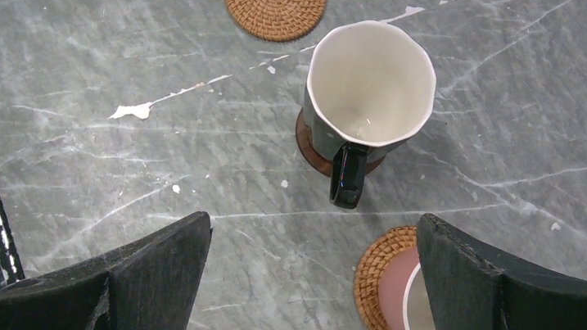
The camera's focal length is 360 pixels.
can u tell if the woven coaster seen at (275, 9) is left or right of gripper Left.
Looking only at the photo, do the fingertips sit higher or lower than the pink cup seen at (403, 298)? Higher.
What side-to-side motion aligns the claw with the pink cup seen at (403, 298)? 51 millimetres to the right.
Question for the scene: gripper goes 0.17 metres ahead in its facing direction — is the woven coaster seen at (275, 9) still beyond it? Yes.
